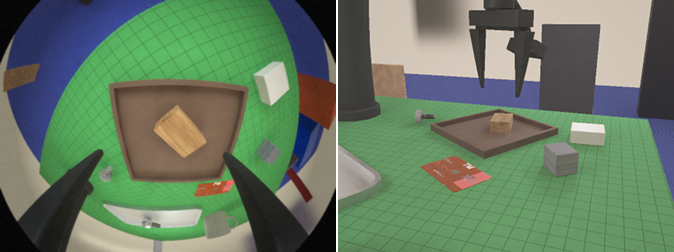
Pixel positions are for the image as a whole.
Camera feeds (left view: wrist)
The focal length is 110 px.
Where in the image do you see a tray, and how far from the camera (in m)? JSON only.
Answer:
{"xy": [199, 106], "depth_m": 0.120}

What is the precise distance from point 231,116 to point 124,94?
131mm

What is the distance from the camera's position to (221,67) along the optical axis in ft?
0.334

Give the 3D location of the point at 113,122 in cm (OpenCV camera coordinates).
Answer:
(-7.2, -0.4, 13.4)

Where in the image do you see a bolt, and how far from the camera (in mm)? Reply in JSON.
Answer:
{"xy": [105, 174], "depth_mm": 158}

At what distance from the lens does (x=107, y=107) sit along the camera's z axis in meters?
0.125

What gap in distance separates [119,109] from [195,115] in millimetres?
90

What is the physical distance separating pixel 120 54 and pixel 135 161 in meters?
0.147

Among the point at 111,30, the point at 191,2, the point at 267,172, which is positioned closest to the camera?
the point at 191,2

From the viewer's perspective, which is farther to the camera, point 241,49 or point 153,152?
point 153,152

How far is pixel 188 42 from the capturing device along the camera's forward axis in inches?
3.62

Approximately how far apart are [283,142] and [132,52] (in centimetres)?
31.8

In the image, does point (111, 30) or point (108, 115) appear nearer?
point (108, 115)

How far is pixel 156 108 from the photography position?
0.399 feet

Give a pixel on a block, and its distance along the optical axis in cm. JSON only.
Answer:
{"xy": [179, 132], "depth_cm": 11.2}

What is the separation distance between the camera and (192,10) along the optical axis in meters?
0.073

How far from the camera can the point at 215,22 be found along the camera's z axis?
7.8 cm

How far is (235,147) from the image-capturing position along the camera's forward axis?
0.149 meters

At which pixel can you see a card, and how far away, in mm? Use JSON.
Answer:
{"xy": [213, 188], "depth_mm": 196}

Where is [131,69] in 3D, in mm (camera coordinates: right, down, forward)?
(-40, -61, 106)

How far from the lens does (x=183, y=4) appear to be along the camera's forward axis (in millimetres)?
69
